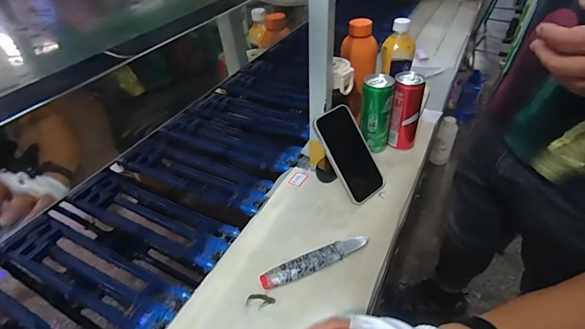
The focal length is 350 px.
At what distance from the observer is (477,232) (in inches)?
32.14

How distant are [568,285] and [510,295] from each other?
1.001 metres

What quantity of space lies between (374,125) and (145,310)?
1.623 ft

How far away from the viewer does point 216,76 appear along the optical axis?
957 mm

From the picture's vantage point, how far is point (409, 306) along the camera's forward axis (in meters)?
1.076

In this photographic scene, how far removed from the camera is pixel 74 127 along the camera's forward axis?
831 mm

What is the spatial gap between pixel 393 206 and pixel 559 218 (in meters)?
0.239

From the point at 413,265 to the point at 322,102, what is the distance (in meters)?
0.924

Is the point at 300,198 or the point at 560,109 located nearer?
the point at 560,109

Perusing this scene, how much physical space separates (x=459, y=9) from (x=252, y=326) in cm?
145.9

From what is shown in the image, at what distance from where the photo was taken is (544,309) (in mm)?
362

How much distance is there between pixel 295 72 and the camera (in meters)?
1.165

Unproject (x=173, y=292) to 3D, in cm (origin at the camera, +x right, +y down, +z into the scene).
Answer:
(-19.1, 20.6, 56.4)

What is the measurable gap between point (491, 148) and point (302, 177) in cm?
34.7

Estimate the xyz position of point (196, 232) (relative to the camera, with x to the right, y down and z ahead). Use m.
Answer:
(-0.178, 0.126, 0.648)

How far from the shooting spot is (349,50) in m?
0.671

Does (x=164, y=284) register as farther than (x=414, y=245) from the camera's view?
No

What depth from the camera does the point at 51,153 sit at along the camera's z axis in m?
0.801

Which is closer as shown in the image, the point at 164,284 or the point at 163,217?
the point at 164,284

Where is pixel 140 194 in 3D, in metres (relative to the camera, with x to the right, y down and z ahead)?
(-0.319, 0.064, 0.737)

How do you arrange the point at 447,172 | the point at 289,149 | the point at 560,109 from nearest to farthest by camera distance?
1. the point at 560,109
2. the point at 289,149
3. the point at 447,172

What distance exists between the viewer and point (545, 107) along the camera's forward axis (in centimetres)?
48.8

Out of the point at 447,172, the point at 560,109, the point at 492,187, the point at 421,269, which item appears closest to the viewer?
the point at 560,109
